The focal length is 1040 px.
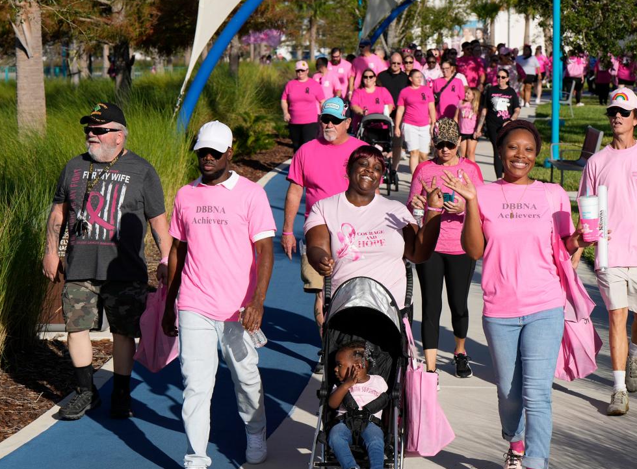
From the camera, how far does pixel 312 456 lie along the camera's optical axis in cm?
514

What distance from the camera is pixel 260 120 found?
23.8 m

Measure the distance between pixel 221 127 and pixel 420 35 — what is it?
53747 mm

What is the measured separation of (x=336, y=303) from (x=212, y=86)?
19.1 m

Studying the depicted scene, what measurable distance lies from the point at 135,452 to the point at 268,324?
134 inches

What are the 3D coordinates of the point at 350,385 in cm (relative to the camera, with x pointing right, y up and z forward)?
(17, -80, 552)

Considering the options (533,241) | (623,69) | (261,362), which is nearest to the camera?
(533,241)

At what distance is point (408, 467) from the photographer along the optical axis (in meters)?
6.06

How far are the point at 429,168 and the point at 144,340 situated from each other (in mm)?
2549

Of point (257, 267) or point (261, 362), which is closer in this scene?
point (257, 267)

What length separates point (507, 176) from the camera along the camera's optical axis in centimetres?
554

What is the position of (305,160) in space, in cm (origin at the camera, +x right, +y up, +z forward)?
(-10, 57, 807)

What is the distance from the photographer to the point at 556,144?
1682 cm

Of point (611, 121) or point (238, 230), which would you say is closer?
point (238, 230)

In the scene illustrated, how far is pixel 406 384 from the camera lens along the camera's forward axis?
18.2 ft

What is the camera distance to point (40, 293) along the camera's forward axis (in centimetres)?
820

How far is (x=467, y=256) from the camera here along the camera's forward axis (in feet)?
25.9

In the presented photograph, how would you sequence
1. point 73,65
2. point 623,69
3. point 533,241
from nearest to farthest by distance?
point 533,241 → point 623,69 → point 73,65

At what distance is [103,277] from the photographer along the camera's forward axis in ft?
22.0

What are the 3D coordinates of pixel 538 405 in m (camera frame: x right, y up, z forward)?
(1.13, -0.88, 5.38)

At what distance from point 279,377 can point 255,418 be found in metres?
1.95

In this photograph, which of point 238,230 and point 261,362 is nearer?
point 238,230

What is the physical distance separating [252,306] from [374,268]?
0.71 metres
